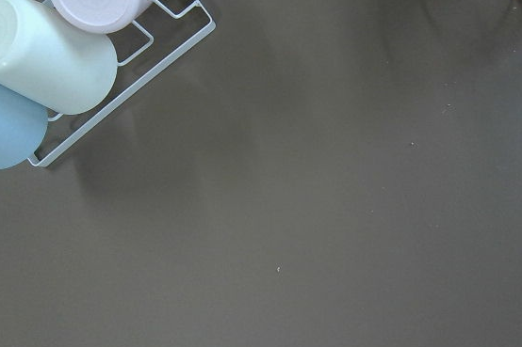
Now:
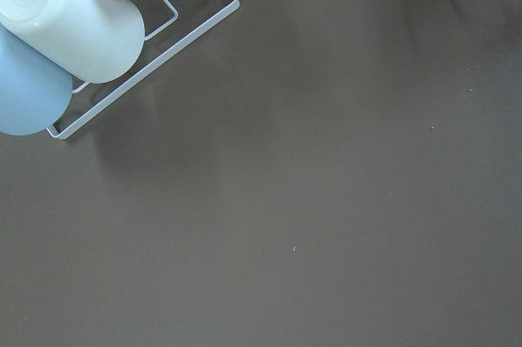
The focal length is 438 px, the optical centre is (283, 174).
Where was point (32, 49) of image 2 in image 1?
[2, 86]
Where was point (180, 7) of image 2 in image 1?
[155, 32]
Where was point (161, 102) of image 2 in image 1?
[141, 127]
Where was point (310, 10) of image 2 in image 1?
[286, 30]
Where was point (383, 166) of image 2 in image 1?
[364, 184]
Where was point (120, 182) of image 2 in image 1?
[102, 208]
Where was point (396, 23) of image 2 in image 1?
[372, 39]
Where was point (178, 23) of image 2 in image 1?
[154, 46]
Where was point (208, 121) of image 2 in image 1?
[188, 144]
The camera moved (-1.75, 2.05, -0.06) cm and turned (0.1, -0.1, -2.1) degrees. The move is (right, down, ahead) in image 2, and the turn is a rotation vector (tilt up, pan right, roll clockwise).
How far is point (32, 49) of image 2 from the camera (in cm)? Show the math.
In image 1: (2, 86)
Lens distortion: small
With the camera's turn undone = (2, 86) rotated by (-0.1, 0.1, 2.1) degrees = (7, 77)
Parallax in y = 77 − 49 = 28 px
Pixels from centre = 77 − 174 = -97 px
Depth = (focal length × move down − pixels from centre × move ahead) / parallax = (438 × 2.05 − (-97) × (-0.06)) / 28 = (897.9 − 5.82) / 28 = 892.08 / 28 = 31.9 cm
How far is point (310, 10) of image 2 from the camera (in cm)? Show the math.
In image 1: (286, 30)
Lens distortion: small
With the camera's turn undone = (286, 30) rotated by (-0.1, 0.1, 2.1) degrees = (292, 31)
Parallax in y = 31 − 10 = 21 px
Pixels from centre = 31 − 174 = -143 px
Depth = (focal length × move down − pixels from centre × move ahead) / parallax = (438 × 2.05 − (-143) × (-0.06)) / 21 = (897.9 − 8.58) / 21 = 889.32 / 21 = 42.3 cm
